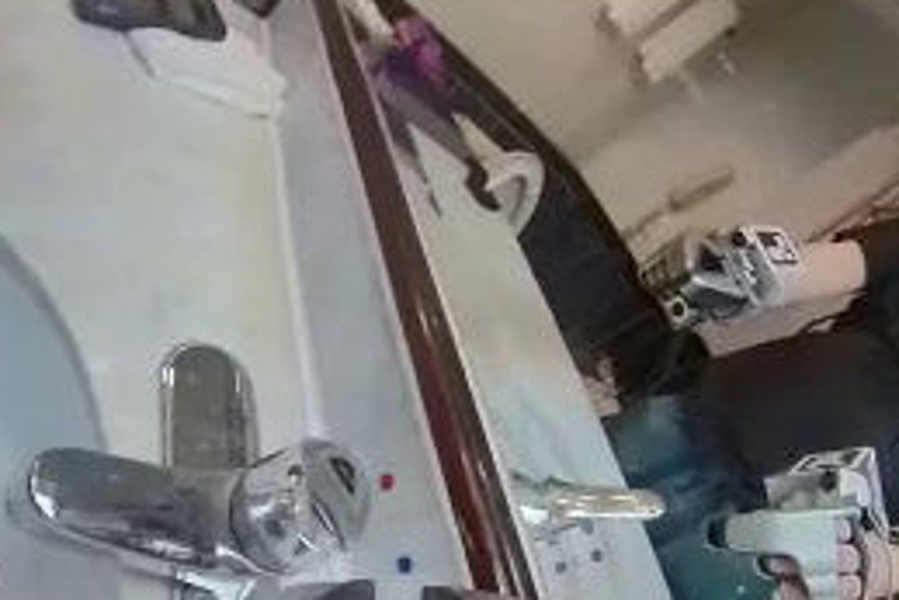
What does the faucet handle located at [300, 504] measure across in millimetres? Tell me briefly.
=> Roughly 62 mm.
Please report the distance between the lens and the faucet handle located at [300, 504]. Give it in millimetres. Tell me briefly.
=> Approximately 211 mm.
